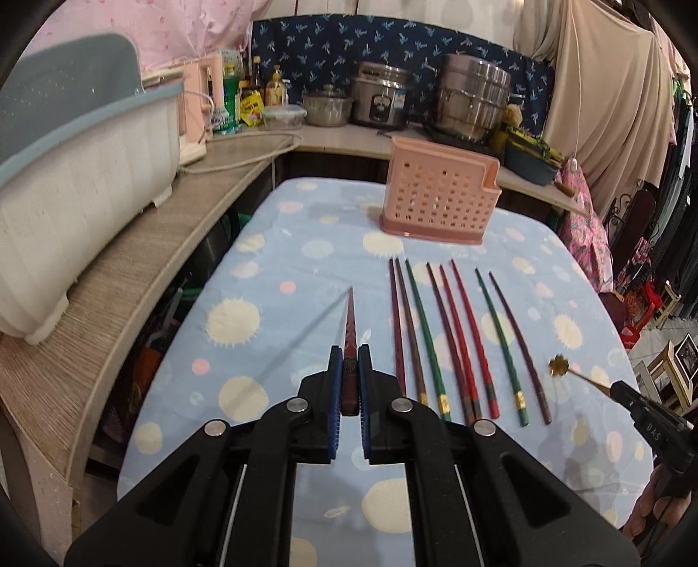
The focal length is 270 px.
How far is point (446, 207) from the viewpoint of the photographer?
15.41 inches

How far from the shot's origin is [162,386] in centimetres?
20.5

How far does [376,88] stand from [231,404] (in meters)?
0.989

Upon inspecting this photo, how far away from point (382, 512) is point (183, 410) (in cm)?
19.5

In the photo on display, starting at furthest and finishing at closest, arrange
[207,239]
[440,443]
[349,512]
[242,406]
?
1. [207,239]
2. [242,406]
3. [349,512]
4. [440,443]

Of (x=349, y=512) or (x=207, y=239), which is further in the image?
(x=207, y=239)

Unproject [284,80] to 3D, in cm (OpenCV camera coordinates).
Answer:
(-29.1, -90.4, 92.3)

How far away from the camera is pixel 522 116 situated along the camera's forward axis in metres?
0.877

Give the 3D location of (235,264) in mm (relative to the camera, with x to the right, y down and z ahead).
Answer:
(-155, -24, 339)

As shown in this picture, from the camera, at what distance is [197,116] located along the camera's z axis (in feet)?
1.625

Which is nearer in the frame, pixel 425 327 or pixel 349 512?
pixel 349 512

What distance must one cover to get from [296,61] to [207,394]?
1.326m

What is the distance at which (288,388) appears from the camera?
0.749 feet

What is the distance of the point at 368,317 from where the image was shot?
29.8cm

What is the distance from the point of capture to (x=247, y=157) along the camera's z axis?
0.472m

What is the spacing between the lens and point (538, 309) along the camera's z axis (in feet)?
1.072

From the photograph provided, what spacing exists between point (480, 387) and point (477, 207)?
279mm
